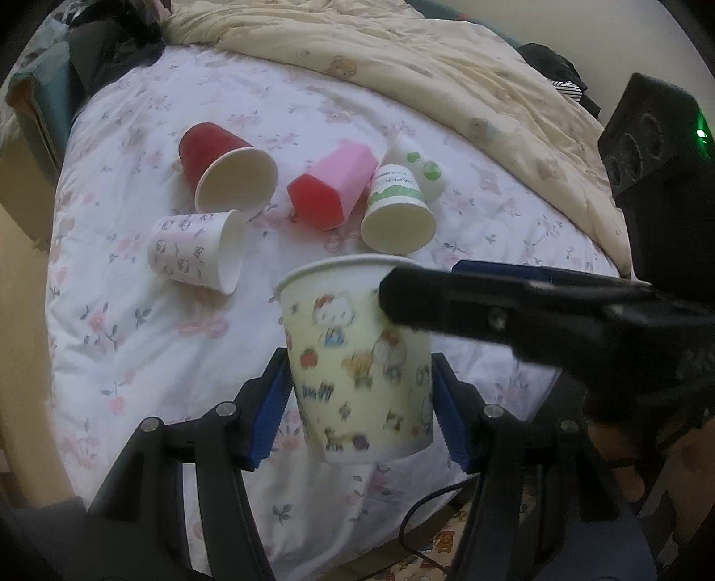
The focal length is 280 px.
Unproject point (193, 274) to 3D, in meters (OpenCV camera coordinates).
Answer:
(-0.126, -0.009, 0.182)

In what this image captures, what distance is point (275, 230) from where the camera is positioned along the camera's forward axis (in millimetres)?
267

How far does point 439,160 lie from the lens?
1.232 feet

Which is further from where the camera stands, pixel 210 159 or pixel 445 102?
pixel 445 102

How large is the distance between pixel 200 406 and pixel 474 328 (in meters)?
0.205

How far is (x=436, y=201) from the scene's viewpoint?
0.343m

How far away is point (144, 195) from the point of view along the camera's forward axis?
236mm

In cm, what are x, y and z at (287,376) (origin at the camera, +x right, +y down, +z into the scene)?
(-2.8, 3.5, 10.0)

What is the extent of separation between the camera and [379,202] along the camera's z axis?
0.245 metres

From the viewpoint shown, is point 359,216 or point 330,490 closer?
point 330,490

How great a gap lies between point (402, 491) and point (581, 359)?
0.205 meters

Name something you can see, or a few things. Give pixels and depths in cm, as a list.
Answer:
- small pink-patterned cup (194, 250): 17.3 cm
- yellow cartoon-print paper cup (358, 362): 8.0 cm
- cream bear-print duvet (446, 76): 45.4 cm
- red cup (225, 165): 19.4 cm
- pink faceted cup (333, 183): 23.6 cm
- bed (147, 339): 18.3 cm

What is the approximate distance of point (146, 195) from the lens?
237mm

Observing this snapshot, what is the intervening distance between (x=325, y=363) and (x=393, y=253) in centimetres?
21.9

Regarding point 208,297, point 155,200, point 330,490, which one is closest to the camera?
point 330,490

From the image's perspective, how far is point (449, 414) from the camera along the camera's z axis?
78 mm

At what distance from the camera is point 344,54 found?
388 millimetres

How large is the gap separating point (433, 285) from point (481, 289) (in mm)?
14
